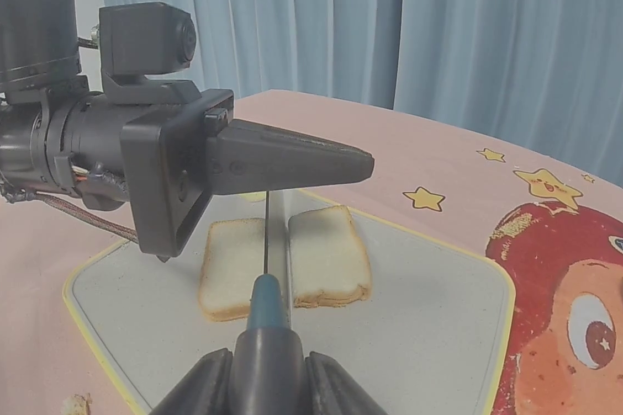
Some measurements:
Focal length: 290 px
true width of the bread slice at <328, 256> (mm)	47
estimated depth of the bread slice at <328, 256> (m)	0.172
